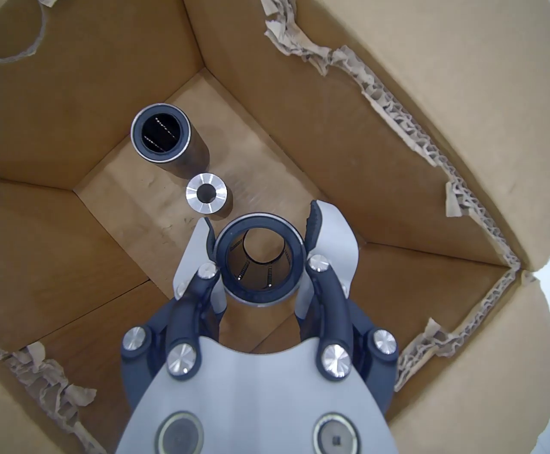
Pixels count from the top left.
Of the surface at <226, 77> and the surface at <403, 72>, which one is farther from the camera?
The surface at <226, 77>
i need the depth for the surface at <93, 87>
Around 16.4 cm
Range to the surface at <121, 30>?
Around 14.4 cm
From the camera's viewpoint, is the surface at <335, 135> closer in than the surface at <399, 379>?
No
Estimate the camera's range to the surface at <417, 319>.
Around 11.3 cm
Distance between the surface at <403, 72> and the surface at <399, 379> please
Around 14.6 cm
